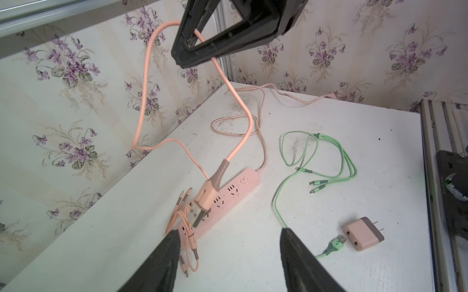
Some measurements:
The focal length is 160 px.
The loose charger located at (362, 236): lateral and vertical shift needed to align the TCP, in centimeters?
Right by 23.5 centimetres; down by 18.4 centimetres

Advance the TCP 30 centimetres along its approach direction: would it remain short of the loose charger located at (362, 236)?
No

